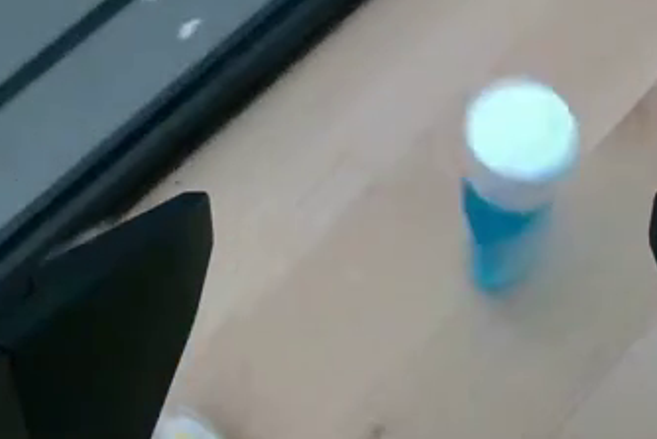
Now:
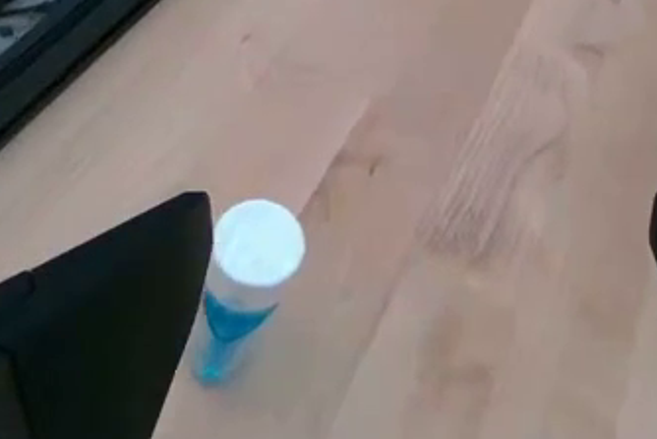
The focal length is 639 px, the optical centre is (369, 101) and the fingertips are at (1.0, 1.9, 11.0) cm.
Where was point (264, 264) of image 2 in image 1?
[521, 151]
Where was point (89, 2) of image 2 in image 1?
out of view
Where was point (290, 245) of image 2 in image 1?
[550, 133]
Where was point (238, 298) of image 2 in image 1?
[501, 193]
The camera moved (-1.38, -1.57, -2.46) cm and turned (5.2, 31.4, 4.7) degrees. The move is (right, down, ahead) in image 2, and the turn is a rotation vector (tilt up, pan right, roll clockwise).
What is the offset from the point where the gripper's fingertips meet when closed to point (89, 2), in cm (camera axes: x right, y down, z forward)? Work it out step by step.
In image 1: out of view, so can't triangulate
Estimated depth ≈ 27.8 cm
Right of the camera = (x − centre x) × depth ÷ focal length = (89 − 369) × 27.8 ÷ 639 = -12.2 cm
Down from the camera = (y − centre y) × depth ÷ focal length = (2 − 101) × 27.8 ÷ 639 = -4.3 cm
Offset = (right, down, depth) − fingertips = (-12.2, -4.3, 27.8) − (1.0, 1.9, 11.0) = (-13.2, -6.2, 16.8) cm
Would the fingertips close on that exact spot? no
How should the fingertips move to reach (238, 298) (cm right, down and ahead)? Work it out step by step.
In image 1: (501, 193)
Lens distortion: small
Corrected for the turn = (501, 193) rotated by (-5.2, -31.4, -4.7) degrees = (150, 263)
Parallax in x = 150 − 238 = -88 px
Pixels from centre = 150 − 369 = -219 px
Depth = (focal length × move right − pixels from centre × move ahead) ÷ parallax = (639 × (-1.38) − (-219) × (-2.46)) ÷ (-88) = (-881.82 − 538.74) ÷ (-88) = -1420.56 ÷ (-88) = 16.1 cm
Right of the camera = (x − centre x) × depth ÷ focal length = (238 − 369) × 16.1 ÷ 639 = -3.3 cm
Down from the camera = (y − centre y) × depth ÷ focal length = (298 − 101) × 16.1 ÷ 639 = 5.0 cm
Offset = (right, down, depth) − fingertips = (-3.3, 5.0, 16.1) − (1.0, 1.9, 11.0) = (-4.3, 3.1, 5.1) cm
Would the fingertips close on that exact spot? no
